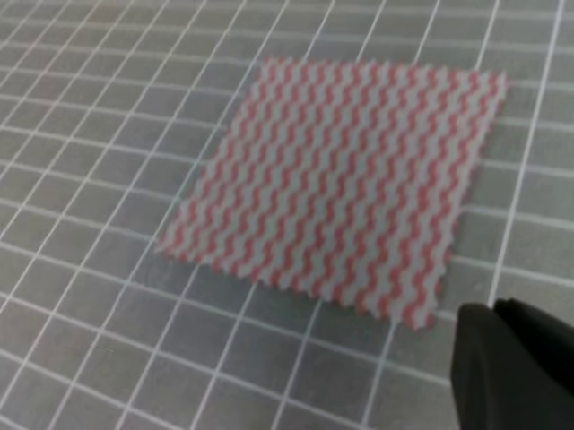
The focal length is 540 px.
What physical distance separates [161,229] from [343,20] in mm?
259

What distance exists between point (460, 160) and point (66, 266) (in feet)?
1.00

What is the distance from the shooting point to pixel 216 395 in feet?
1.11

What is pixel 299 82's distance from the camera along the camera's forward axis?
46.5 cm

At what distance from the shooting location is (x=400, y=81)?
0.44 meters

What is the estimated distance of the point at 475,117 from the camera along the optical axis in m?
0.40

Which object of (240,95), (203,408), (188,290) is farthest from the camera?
(240,95)

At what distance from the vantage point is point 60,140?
509mm

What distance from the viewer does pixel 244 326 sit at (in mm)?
356

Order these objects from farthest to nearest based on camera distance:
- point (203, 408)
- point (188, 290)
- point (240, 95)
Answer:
1. point (240, 95)
2. point (188, 290)
3. point (203, 408)

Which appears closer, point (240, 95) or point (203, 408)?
point (203, 408)

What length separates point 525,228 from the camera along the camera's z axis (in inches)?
13.55

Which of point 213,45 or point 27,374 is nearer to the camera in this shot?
point 27,374

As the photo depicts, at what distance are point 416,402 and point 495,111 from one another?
0.726ft

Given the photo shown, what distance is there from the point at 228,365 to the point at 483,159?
0.735 ft

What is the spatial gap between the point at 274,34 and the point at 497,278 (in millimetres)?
316

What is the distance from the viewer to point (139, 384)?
357 mm

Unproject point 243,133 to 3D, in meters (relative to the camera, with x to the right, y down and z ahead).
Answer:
(-0.028, -0.081, 0.448)

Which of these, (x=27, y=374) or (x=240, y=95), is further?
(x=240, y=95)

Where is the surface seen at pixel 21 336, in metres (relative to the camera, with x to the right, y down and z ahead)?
(-0.188, 0.078, 0.405)

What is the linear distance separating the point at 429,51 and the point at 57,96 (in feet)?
1.17

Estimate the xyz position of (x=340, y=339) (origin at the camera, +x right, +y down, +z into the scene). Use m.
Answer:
(0.039, 0.067, 0.335)

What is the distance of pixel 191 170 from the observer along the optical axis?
441 millimetres
